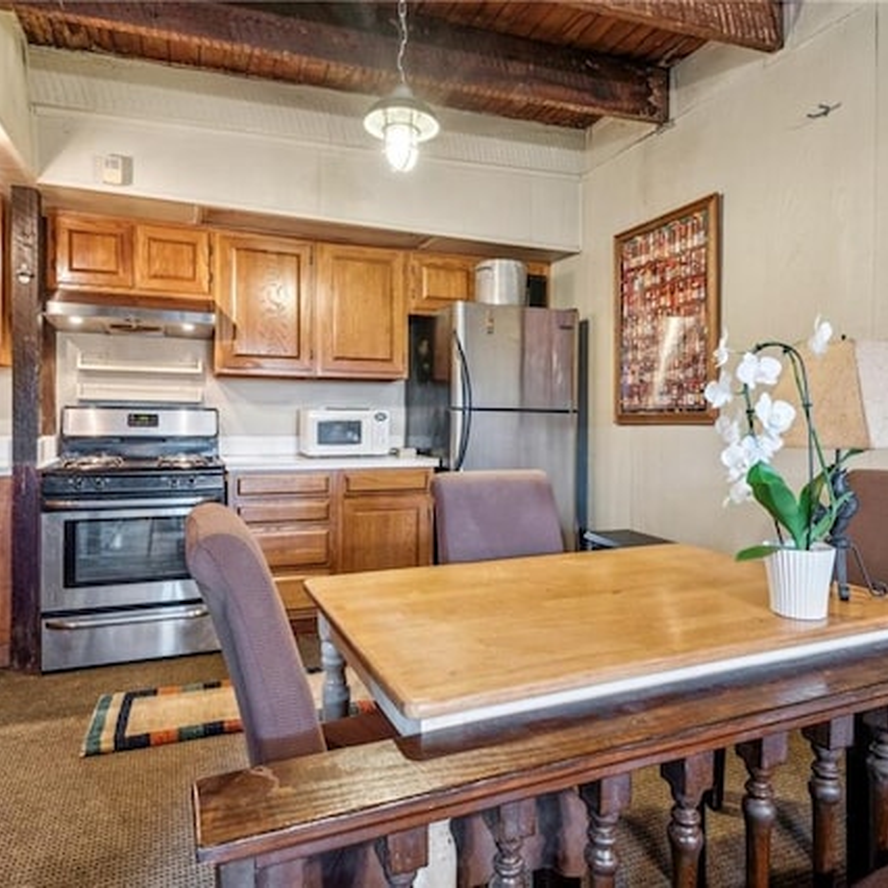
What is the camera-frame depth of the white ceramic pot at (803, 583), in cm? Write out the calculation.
Edge pixels: (799, 549), (799, 621)
Actual size across the line of sight ≈ 13.6 cm
Size in the image = 621 - 549 = 72 px
Focal length ≈ 630 px
Distance = focal length × actual size / size in the image = 630 × 13.6 / 72 = 119.0 cm
